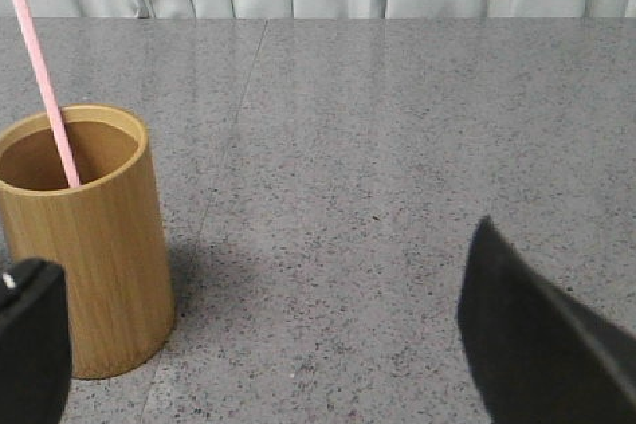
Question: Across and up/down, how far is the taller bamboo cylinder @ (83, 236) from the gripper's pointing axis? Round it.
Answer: left 8 cm, down 9 cm

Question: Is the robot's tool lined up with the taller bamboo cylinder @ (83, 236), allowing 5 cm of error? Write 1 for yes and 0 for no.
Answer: 0

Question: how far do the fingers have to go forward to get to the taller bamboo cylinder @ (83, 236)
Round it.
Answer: 18 cm

